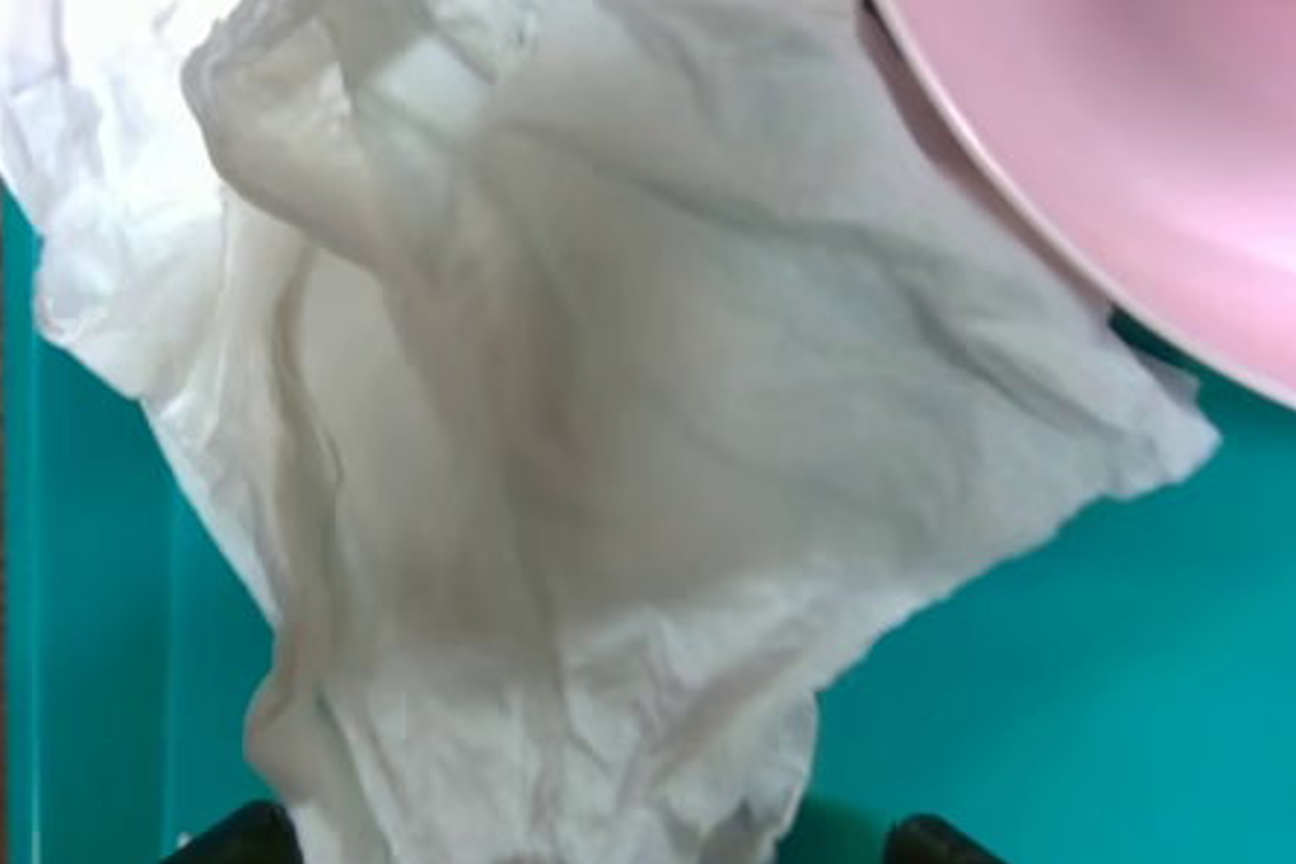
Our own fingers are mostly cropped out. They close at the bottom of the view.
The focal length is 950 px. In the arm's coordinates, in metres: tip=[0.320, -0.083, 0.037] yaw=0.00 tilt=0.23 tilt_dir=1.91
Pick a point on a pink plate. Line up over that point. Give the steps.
Pink plate: at (1250, 147)
Spot straight below the gripper: (599, 771)
Offset right in the picture ≈ 0.066 m
Offset up in the picture ≈ 0.071 m
Picture right, in the arm's axes = (cos(yaw), sin(yaw)) = (cos(0.00), sin(0.00)) = (1.000, 0.000)
Picture up, in the arm's axes = (-sin(yaw), cos(yaw)) = (0.000, 1.000)
Move = offset right × picture right + offset up × picture up = 0.066 × (1.000, 0.000) + 0.071 × (0.000, 1.000) = (0.066, 0.071) m
Target = tip + move = (0.320, -0.083) + (0.066, 0.071) = (0.386, -0.012) m
Distance to move = √(0.066² + 0.071²) = 0.097 m
Lined up to begin with (within 0.02 m)? 0.097 ≥ 0.02, so no
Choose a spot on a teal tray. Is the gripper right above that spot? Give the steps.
Teal tray: at (1206, 707)
Spot straight below the gripper: (599, 771)
Offset right in the picture ≈ 0.081 m
Offset up in the picture ≈ 0.001 m
Picture right, in the arm's axes = (cos(yaw), sin(yaw)) = (cos(0.00), sin(0.00)) = (1.000, 0.000)
Picture up, in the arm's axes = (-sin(yaw), cos(yaw)) = (0.000, 1.000)
Move = offset right × picture right + offset up × picture up = 0.081 × (1.000, 0.000) + 0.001 × (0.000, 1.000) = (0.081, 0.001) m
Target = tip + move = (0.320, -0.083) + (0.081, 0.001) = (0.401, -0.082) m
Distance to move = √(0.081² + 0.001²) = 0.081 m
Lined up (within 0.02 m)? 0.081 ≥ 0.02, so no
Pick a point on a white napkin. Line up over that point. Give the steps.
White napkin: at (623, 386)
Spot straight below the gripper: (599, 771)
Offset right in the picture ≈ 0.001 m
Offset up in the picture ≈ 0.044 m
Picture right, in the arm's axes = (cos(yaw), sin(yaw)) = (cos(0.00), sin(0.00)) = (1.000, 0.000)
Picture up, in the arm's axes = (-sin(yaw), cos(yaw)) = (0.000, 1.000)
Move = offset right × picture right + offset up × picture up = 0.001 × (1.000, 0.000) + 0.044 × (0.000, 1.000) = (0.001, 0.044) m
Target = tip + move = (0.320, -0.083) + (0.001, 0.044) = (0.321, -0.039) m
Distance to move = √(0.001² + 0.044²) = 0.044 m
Lined up to begin with (within 0.02 m)? 0.044 ≥ 0.02, so no
